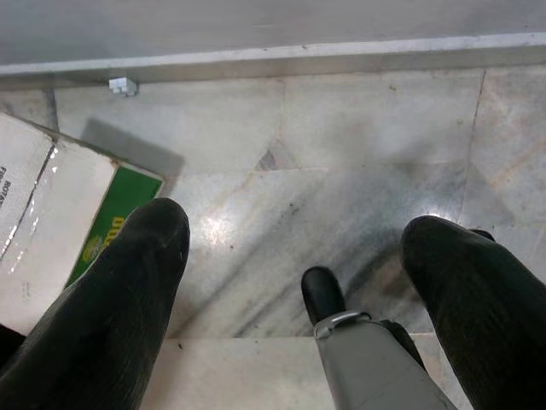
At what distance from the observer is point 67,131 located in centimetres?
66.6

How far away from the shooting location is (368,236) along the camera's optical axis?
2.129ft

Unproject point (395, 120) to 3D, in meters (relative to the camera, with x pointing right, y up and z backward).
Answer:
(0.219, 0.157, -0.638)

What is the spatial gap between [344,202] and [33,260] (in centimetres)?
50.6

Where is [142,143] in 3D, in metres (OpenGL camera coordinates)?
(-0.258, 0.118, -0.661)

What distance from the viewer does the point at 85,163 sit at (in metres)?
0.489

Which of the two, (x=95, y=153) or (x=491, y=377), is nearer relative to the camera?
(x=491, y=377)

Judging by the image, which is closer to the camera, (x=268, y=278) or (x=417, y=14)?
(x=417, y=14)

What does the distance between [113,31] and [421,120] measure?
1.727ft

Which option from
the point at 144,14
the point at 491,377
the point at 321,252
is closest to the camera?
the point at 491,377

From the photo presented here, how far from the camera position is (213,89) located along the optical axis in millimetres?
650

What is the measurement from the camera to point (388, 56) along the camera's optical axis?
0.569 m

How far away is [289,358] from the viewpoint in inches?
26.13

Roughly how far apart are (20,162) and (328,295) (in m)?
0.528

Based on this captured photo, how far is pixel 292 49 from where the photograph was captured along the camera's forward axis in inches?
21.77

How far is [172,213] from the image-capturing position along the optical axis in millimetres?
92

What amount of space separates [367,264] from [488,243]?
1.954 feet

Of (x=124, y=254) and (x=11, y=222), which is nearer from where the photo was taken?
(x=124, y=254)

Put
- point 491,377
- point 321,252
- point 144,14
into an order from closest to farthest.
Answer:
point 491,377
point 144,14
point 321,252

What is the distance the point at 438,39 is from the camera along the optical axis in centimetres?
53.7

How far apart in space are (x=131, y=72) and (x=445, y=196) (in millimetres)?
605

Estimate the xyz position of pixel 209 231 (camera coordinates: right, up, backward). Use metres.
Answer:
(-0.129, -0.051, -0.665)

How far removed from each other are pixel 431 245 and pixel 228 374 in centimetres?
67.8
